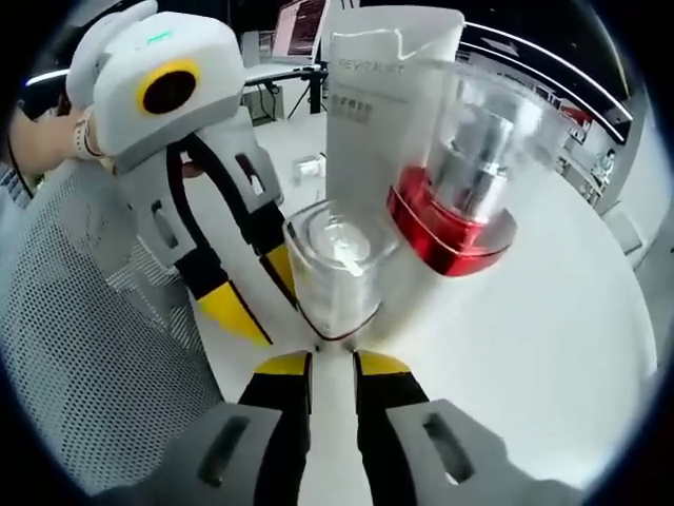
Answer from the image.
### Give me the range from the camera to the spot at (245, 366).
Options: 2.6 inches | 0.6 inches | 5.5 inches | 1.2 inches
5.5 inches

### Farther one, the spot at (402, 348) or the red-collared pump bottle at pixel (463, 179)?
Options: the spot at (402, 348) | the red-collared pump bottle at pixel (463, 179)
the spot at (402, 348)

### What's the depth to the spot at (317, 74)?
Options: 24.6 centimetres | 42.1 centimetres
42.1 centimetres

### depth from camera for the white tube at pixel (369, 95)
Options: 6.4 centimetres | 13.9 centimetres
6.4 centimetres

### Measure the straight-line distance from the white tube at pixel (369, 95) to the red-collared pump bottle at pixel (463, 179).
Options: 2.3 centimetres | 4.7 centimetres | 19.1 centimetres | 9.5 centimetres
4.7 centimetres

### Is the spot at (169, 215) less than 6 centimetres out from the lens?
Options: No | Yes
No

